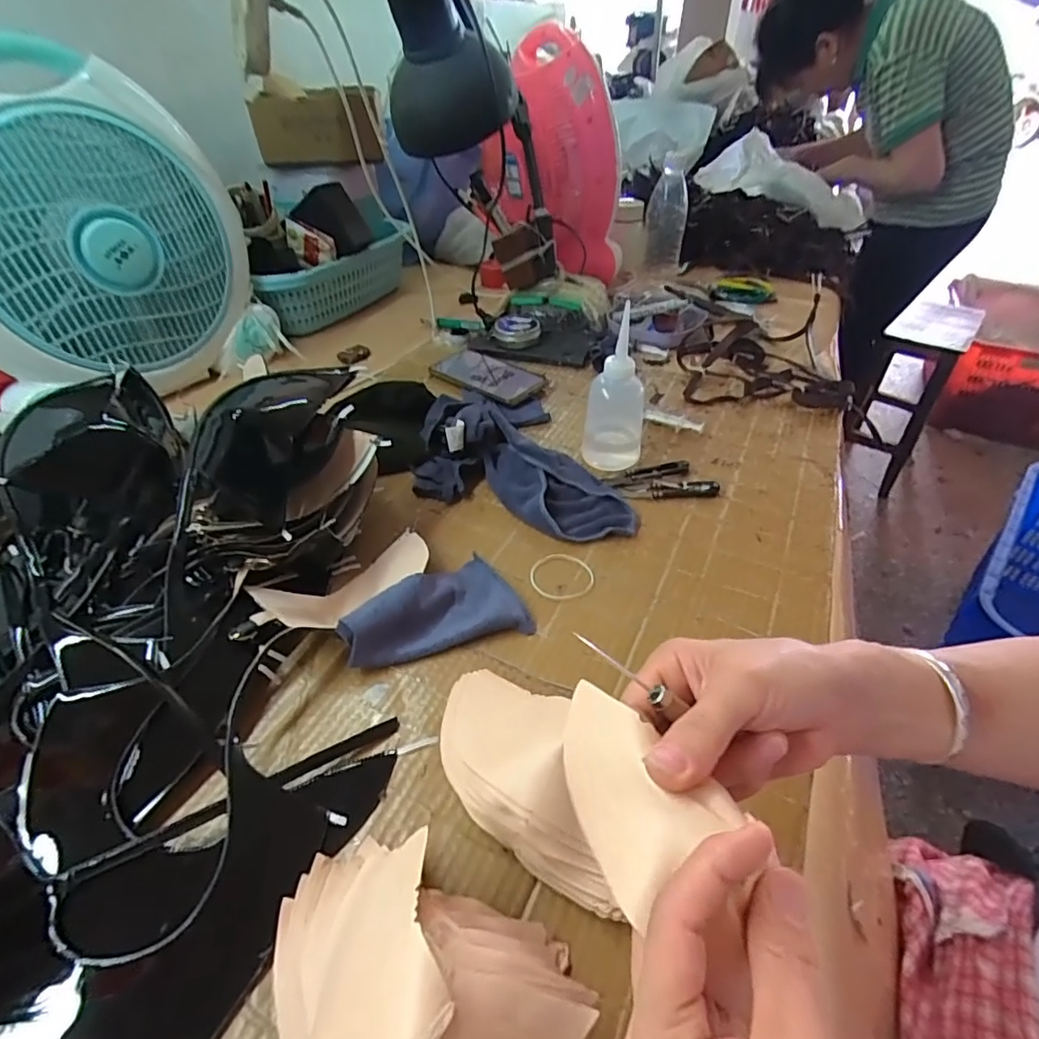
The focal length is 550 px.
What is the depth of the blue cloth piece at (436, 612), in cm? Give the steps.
Edge pixels: (337, 634), (517, 592)
Physical size ≈ 15.0 cm
Size in the image = √((517 − 337)² + (634 − 592)²) = 185 px
Distance = focal length × physical size / size in the image = 550 × 15.0 / 185 = 44.6 cm
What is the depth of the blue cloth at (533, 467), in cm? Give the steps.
Edge pixels: (423, 440), (630, 505)
Physical size ≈ 23.6 cm
Size in the image = √((630 − 423)² + (505 − 440)²) = 217 px
Distance = focal length × physical size / size in the image = 550 × 23.6 / 217 = 59.8 cm
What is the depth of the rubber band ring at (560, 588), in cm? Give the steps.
Edge pixels: (528, 578), (595, 578)
Physical size ≈ 6.0 cm
Size in the image = 595 − 528 = 67 px
Distance = focal length × physical size / size in the image = 550 × 6.0 / 67 = 49.3 cm
